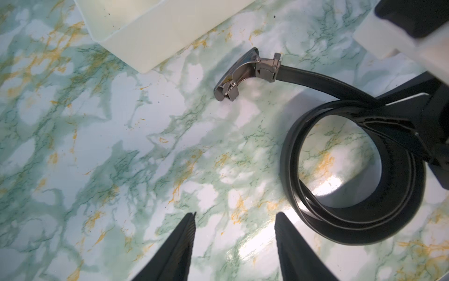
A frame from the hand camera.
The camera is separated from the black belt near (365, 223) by 18 cm.
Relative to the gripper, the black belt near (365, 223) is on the right.
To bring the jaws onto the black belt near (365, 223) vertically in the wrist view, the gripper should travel 8 cm down.
